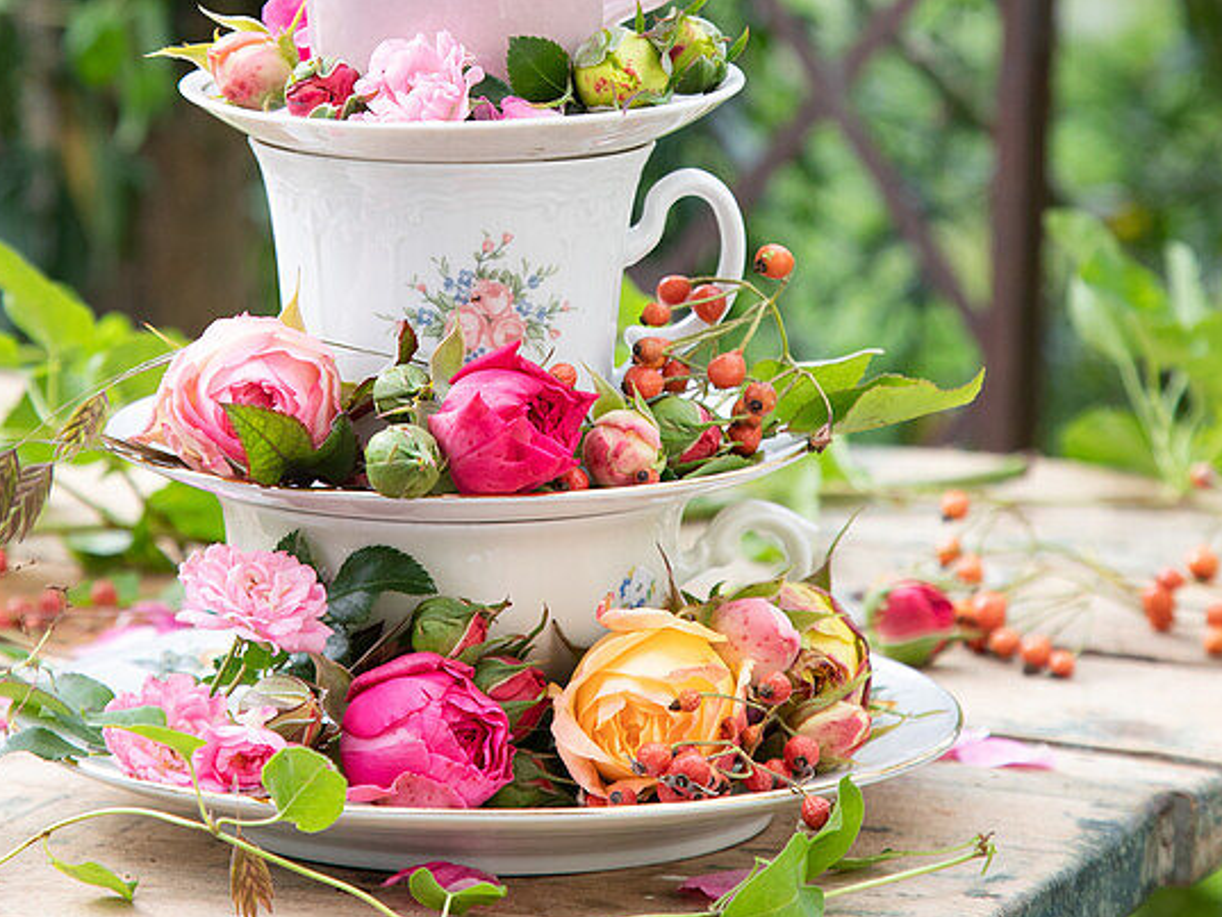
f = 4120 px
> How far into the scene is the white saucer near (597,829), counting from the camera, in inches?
roughly 38.0in
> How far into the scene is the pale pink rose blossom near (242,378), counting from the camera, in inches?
roughly 38.6in
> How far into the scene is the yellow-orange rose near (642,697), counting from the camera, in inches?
roughly 37.9in
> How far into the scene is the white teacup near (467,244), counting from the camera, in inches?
roughly 39.2in
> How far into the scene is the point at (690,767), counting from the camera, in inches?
roughly 37.9in
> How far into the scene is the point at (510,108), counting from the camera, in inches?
roughly 38.9in
